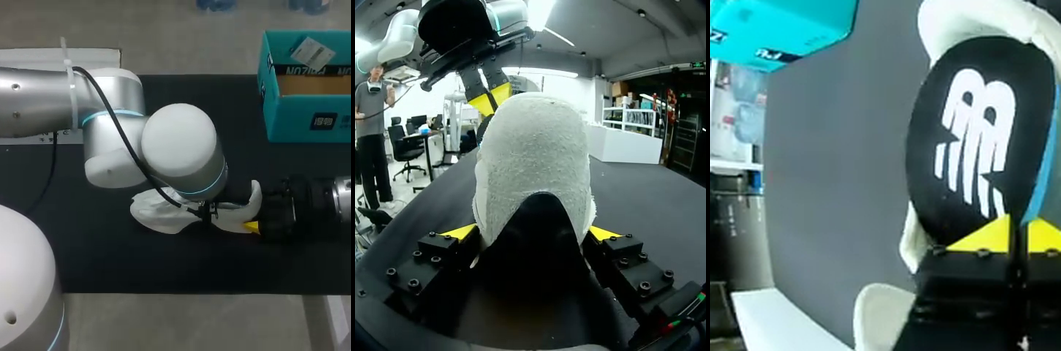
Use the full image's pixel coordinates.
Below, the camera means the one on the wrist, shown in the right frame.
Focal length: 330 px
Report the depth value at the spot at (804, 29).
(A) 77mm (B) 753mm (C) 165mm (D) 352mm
(D)
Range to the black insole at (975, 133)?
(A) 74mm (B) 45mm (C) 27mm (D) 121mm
(D)
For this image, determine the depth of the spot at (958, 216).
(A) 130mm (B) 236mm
(A)
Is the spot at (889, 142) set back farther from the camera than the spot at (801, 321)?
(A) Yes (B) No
(B)
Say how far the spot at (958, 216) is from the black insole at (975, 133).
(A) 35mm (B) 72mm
(A)
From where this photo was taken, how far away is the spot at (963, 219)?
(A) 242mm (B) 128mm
(B)
